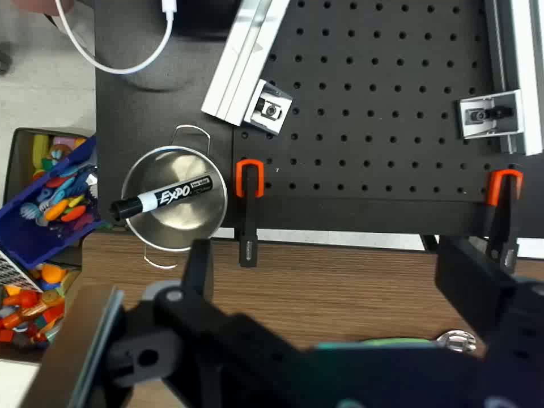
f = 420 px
From where the picture was taken, the surface at (378,153) is about 18.6 inches away.
The z-distance from the camera to the surface at (119,169) is 18.1 inches.
Along the camera's viewing axis, the surface at (45,33) is 51.3 inches out.
The scene depth at the surface at (517,191) is 18.7 inches.
The surface at (392,250) and the surface at (378,153) sit about 4.8 inches from each other.
Between the surface at (72,66) and the surface at (392,250), the object deeper in the scene is the surface at (72,66).
In this image, the depth of the surface at (183,20) is roughly 17.2 inches.
